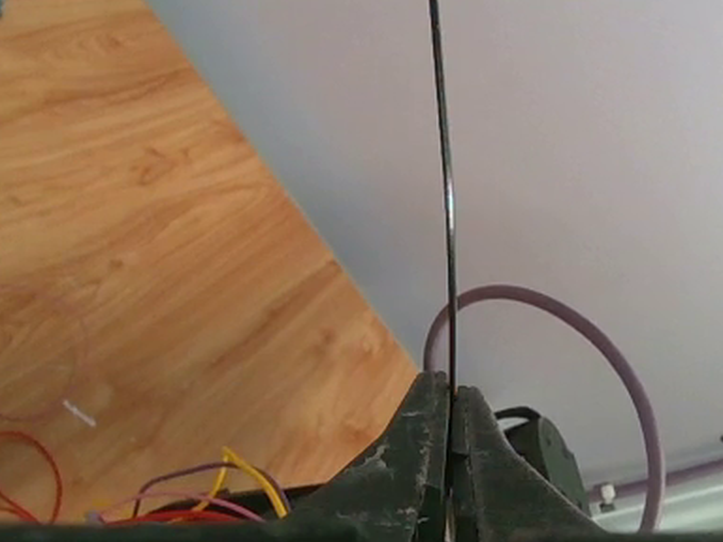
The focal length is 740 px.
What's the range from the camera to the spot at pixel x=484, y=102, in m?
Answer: 0.785 meters
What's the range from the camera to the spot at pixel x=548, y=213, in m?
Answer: 0.803 meters
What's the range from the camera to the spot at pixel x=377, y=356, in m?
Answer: 0.813 meters
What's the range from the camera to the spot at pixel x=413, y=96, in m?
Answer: 0.811 meters
